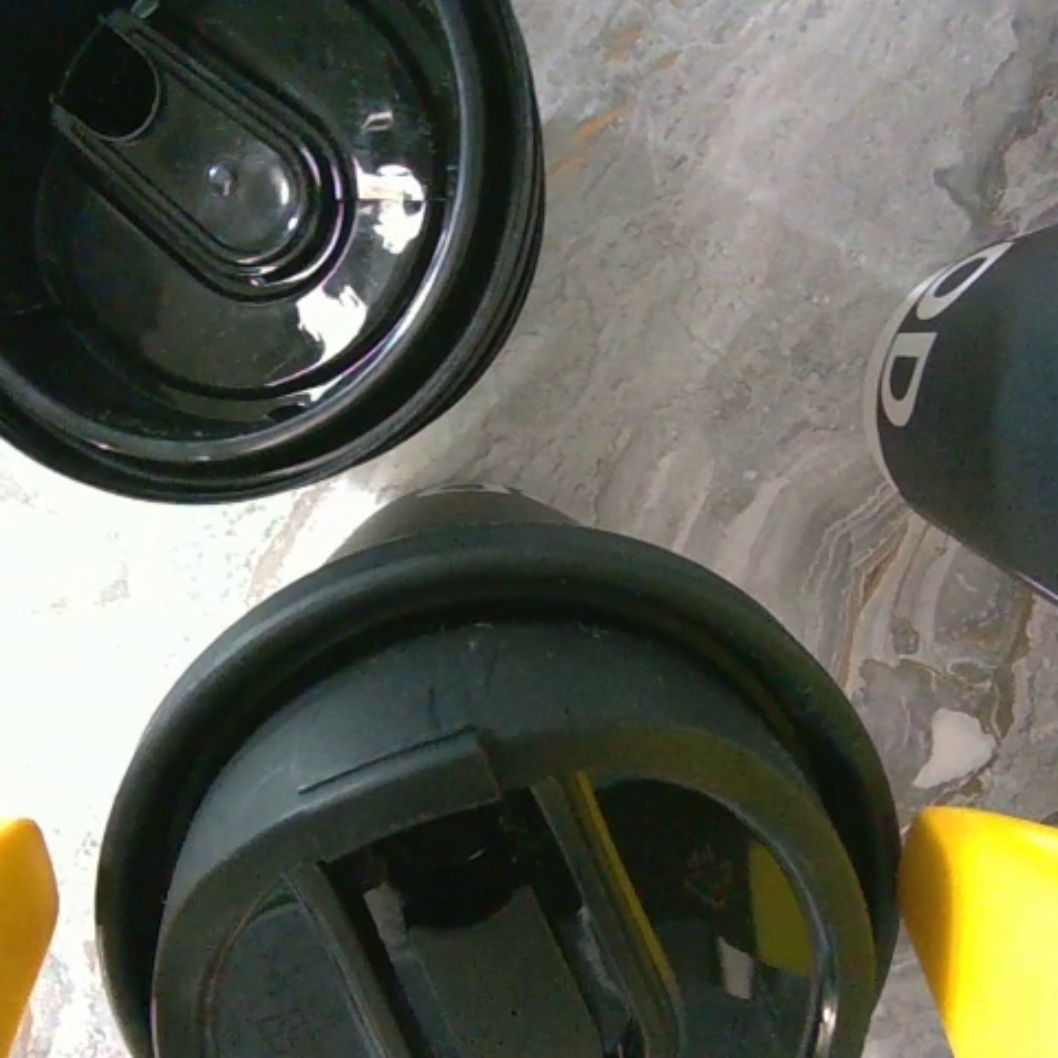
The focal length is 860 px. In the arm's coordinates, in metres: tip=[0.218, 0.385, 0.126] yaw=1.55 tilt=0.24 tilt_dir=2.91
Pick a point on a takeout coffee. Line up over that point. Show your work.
Takeout coffee: at (501, 818)
Spot straight below the gripper: (479, 855)
Offset right in the image ≈ 0.002 m
Offset up in the image ≈ 0.011 m
Image right, in the arm's axes = (cos(yaw), sin(yaw)) = (cos(1.55), sin(1.55)) = (0.021, 1.000)
Image up, in the arm's axes = (-sin(yaw), cos(yaw)) = (-1.000, 0.021)
Move = offset right × image right + offset up × image up = 0.002 × (0.021, 1.000) + 0.011 × (-1.000, 0.021) = (-0.011, 0.002) m
Target = tip + move = (0.218, 0.385) + (-0.011, 0.002) = (0.207, 0.387) m
Length of the move = √((-0.011)² + 0.002²) = 0.011 m
Already lined up (within 0.02 m)? 0.011 < 0.02, so yes
